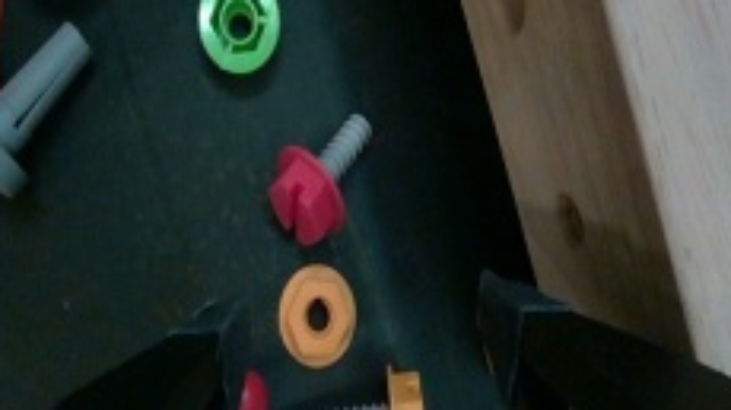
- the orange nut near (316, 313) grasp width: 3.2 centimetres.
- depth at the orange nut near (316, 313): 22.6 centimetres.
